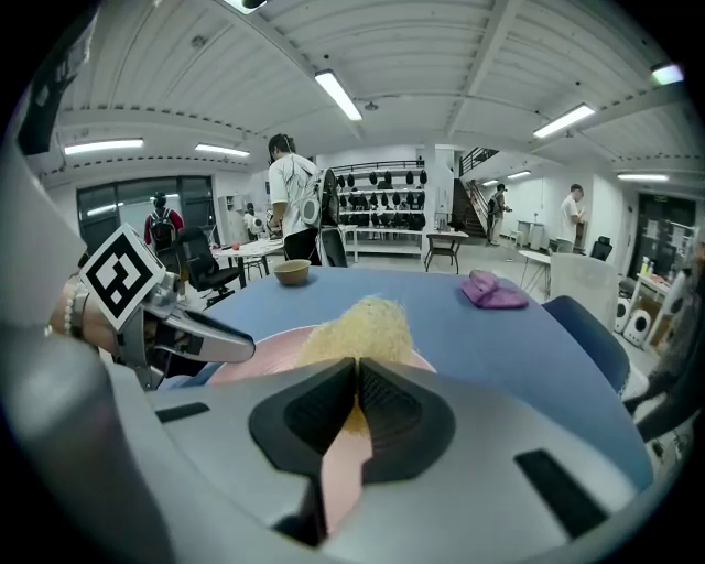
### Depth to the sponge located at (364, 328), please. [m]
0.121

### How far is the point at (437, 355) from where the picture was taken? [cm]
20.8

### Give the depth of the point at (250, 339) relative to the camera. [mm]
167

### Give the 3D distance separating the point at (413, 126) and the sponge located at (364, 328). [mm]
3921

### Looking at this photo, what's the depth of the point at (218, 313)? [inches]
12.3

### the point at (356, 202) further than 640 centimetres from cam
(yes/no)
no

